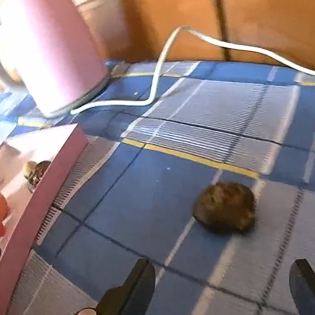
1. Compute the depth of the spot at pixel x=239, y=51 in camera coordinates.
Roughly 39.9 cm from the viewpoint.
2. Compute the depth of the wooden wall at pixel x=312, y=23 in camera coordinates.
Roughly 29.1 cm from the viewpoint.
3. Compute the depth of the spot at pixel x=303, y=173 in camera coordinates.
Roughly 20.8 cm from the viewpoint.
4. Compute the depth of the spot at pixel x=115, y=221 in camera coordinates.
Roughly 23.2 cm from the viewpoint.
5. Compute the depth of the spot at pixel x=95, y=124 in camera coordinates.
Roughly 36.6 cm from the viewpoint.
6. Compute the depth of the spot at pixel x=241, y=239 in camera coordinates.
Roughly 18.4 cm from the viewpoint.
